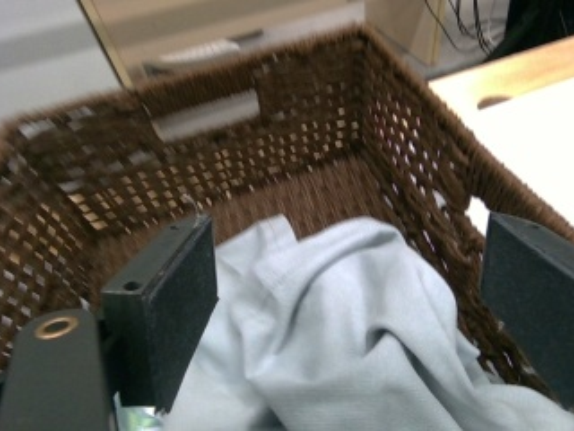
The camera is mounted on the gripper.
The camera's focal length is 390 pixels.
(1) How much distance lies between the basket near x=63, y=180 and the garment near x=350, y=343, point to point? Spell it out.
Solution: twenty-five centimetres
(2) How much distance lies between the spot at x=237, y=255 and the spot at x=454, y=78, point to point? Spell it out.
Solution: thirty-seven centimetres
(3) How much distance lies between the spot at x=264, y=261 and the spot at x=382, y=26, point to point? Spell it out.
Solution: one hundred eighty-two centimetres
(4) How much distance lies between the spot at x=438, y=133 and the spot at x=20, y=293, point to point? Spell it out.
Solution: twenty-five centimetres
